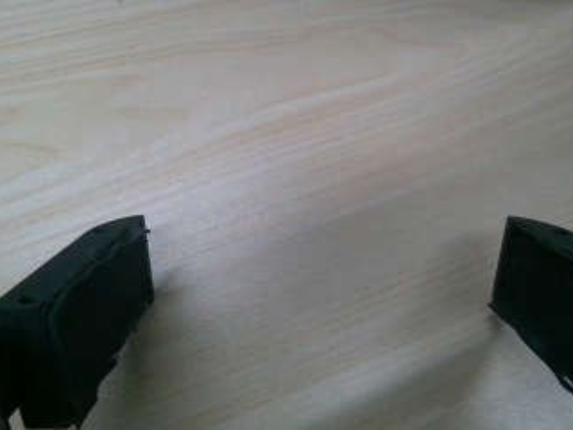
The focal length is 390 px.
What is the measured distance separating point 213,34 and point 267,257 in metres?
0.092

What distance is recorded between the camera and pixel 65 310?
0.062 meters

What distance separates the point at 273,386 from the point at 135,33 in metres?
0.135

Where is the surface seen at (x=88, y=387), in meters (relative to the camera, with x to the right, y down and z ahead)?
(-0.035, 0.030, 0.068)

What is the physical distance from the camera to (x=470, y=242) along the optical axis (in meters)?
0.118

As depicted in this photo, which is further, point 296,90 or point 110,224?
point 296,90

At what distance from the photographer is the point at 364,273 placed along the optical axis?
11.3 cm

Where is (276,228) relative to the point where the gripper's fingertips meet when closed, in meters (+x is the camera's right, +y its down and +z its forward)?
(-0.014, -0.003, 0.004)

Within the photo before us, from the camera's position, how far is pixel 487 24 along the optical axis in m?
0.159

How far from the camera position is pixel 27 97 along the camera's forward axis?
133 millimetres

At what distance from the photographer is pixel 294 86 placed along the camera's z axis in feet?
0.460

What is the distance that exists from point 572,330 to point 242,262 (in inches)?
3.08

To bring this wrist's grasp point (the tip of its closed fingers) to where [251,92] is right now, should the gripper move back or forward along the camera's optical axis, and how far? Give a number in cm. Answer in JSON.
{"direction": "forward", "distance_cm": 2.5}

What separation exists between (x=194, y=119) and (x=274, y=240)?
0.052m

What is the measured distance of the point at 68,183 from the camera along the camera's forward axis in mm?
120

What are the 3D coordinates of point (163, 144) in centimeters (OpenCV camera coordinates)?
(-4.0, -2.3, 12.8)

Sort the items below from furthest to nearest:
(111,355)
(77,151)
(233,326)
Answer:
(77,151)
(233,326)
(111,355)

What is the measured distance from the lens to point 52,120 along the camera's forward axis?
0.130 meters

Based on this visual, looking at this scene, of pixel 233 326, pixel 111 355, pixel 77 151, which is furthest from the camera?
pixel 77 151

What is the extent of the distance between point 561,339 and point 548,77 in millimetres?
116

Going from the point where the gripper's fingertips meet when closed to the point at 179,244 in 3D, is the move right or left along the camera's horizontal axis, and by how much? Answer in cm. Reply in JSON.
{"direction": "left", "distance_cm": 4.2}

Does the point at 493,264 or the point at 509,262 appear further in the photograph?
the point at 493,264

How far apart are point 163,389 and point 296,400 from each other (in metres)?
0.034

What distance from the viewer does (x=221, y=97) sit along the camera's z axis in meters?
0.137

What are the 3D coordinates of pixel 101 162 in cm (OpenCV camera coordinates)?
(-5.9, -1.7, 12.4)

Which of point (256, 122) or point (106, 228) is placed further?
point (256, 122)

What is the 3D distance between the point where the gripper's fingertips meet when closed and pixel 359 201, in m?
0.019
